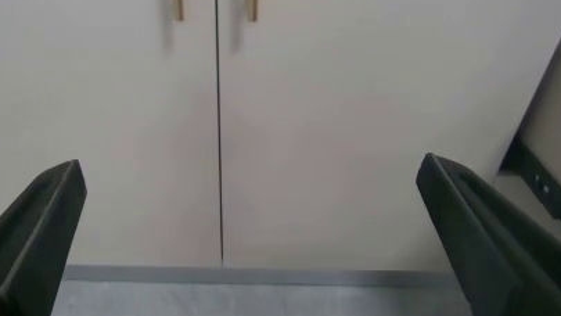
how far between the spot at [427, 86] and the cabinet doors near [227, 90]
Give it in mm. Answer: 249 millimetres
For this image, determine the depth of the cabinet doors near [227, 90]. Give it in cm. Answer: 57.7 centimetres
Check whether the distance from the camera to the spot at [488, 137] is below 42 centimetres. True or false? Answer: false
